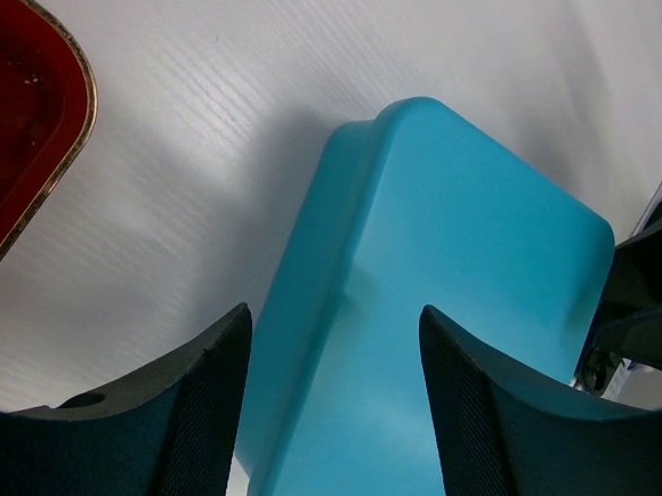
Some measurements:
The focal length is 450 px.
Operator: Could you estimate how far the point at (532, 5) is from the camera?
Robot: 28.5 centimetres
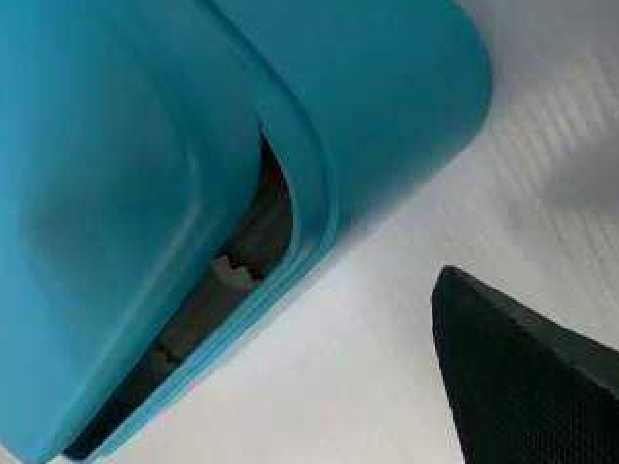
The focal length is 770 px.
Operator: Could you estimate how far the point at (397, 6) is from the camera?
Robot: 13.9 centimetres
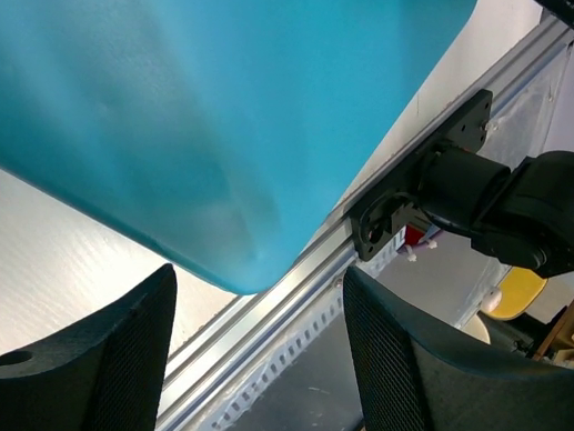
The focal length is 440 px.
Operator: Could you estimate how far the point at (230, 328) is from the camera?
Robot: 31.2 centimetres
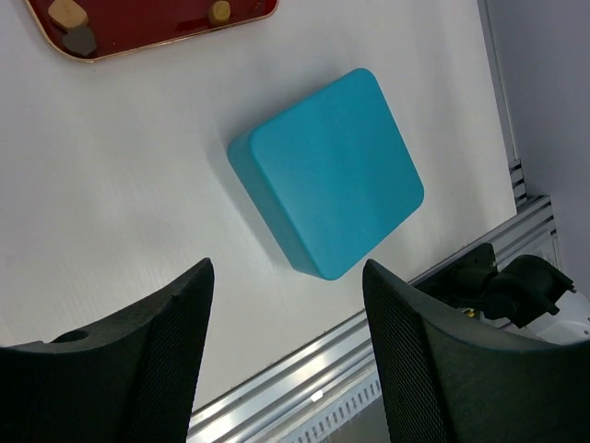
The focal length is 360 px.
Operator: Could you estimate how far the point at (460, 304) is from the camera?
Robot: 54.4 centimetres
